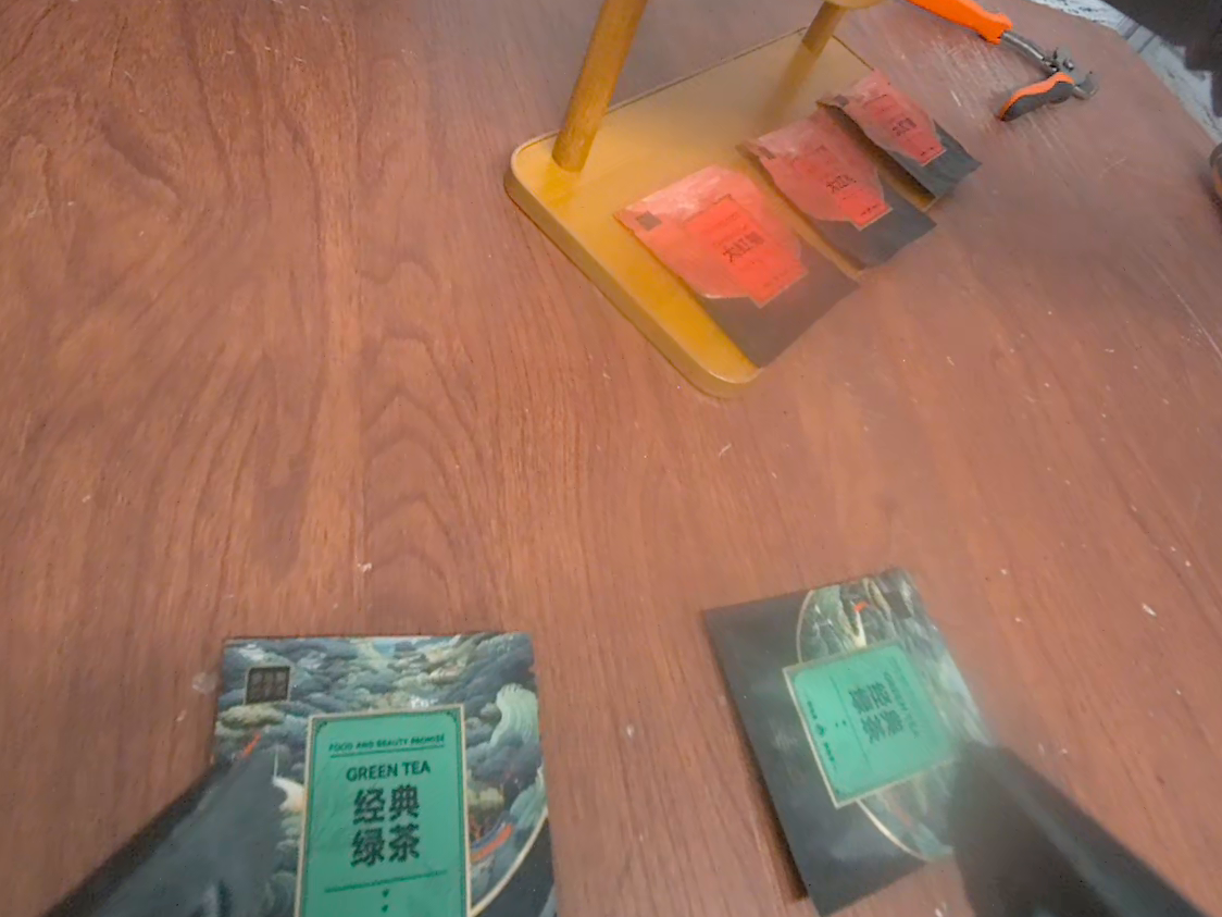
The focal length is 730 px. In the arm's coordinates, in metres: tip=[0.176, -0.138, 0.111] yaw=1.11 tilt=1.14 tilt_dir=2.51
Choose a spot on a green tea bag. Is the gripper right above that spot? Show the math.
Green tea bag: at (389, 821)
Where the gripper would land: (466, 857)
Gap right in the picture: about -0.019 m
Gap up in the picture: about 0.006 m
Picture right, in the arm's axes = (cos(yaw), sin(yaw)) = (cos(1.11), sin(1.11)) = (0.445, 0.896)
Picture up, in the arm's axes = (-sin(yaw), cos(yaw)) = (-0.896, 0.445)
Move = gap right * picture right + gap up * picture up = -0.019 * (0.445, 0.896) + 0.006 * (-0.896, 0.445) = (-0.014, -0.014) m
New position = tip + move = (0.176, -0.138) + (-0.014, -0.014) = (0.162, -0.152) m
Length of the move = sqrt((-0.014)^2 + (-0.014)^2) = 0.01980 m
Lined up (within 0.02 m)? 0.01980 < 0.02, so yes
